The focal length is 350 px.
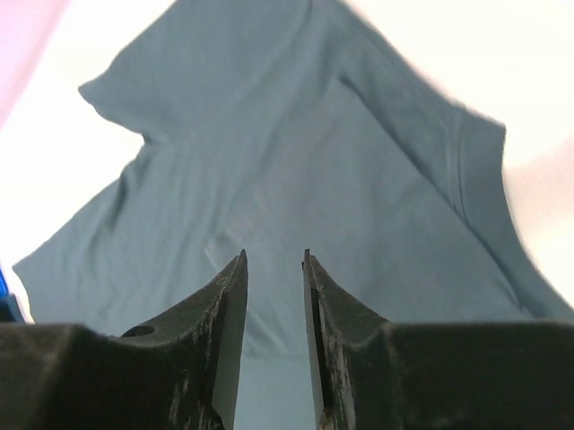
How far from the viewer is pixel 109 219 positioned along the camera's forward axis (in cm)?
39.9

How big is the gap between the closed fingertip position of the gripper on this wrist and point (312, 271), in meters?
0.031

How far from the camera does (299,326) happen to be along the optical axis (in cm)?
29.4

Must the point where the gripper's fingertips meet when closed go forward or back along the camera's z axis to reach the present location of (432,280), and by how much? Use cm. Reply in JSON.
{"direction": "forward", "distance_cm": 8.8}

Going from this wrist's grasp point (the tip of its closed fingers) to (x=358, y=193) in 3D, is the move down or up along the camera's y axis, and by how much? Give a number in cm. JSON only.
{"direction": "up", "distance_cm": 3.7}

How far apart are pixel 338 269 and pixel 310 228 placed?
3.8 cm

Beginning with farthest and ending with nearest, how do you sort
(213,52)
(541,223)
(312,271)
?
1. (213,52)
2. (541,223)
3. (312,271)

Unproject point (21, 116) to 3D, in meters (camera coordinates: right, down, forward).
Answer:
(-0.365, -0.136, 0.474)

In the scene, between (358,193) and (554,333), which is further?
(358,193)

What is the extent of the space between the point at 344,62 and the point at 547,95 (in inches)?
4.91

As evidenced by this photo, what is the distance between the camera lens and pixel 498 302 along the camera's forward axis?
22.0cm

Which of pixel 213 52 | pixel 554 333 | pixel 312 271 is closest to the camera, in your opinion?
pixel 554 333

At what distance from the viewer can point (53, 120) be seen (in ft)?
1.431

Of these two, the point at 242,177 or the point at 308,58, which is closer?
the point at 308,58

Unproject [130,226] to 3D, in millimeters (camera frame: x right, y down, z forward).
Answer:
(-174, 10, 383)

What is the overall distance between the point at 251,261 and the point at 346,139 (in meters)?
0.133

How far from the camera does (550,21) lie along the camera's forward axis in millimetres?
192

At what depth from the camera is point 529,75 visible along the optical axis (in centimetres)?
19.9

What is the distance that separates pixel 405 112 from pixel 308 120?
0.070 metres

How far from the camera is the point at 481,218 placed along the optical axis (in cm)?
21.9

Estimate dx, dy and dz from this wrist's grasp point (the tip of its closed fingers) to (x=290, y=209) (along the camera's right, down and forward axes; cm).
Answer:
(0.7, -2.6, 13.4)

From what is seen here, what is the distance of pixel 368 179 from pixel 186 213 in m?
0.182

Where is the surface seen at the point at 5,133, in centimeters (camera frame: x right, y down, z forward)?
(-40.8, -12.1, 50.1)

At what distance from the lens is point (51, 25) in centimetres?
41.3

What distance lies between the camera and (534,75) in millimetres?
198

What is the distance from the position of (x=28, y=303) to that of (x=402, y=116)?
59.3cm

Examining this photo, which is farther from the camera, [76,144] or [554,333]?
[76,144]
